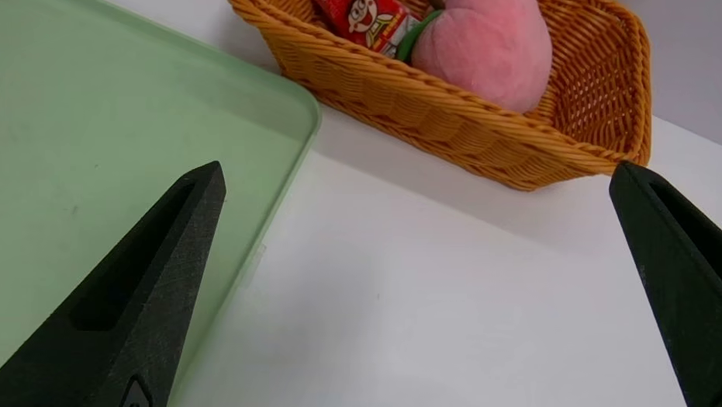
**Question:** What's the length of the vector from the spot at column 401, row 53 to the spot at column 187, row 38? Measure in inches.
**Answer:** Roughly 6.3in in a straight line.

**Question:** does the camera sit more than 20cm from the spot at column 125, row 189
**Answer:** yep

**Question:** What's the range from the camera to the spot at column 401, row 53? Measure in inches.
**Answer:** I'd estimate 15.0in.

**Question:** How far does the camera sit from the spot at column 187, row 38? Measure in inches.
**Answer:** It's about 14.6in away.

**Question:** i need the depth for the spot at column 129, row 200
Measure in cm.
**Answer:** 30.9cm.

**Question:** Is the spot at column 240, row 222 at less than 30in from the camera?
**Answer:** yep

